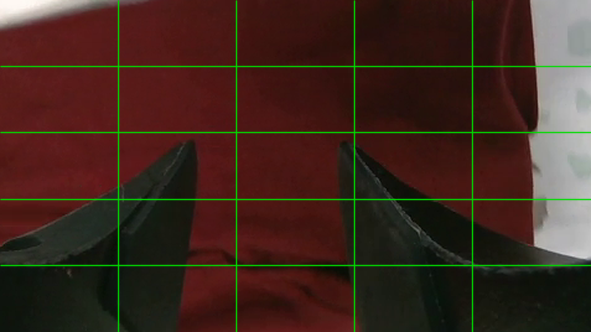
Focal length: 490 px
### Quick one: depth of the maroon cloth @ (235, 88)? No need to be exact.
7 inches

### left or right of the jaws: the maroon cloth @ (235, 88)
left

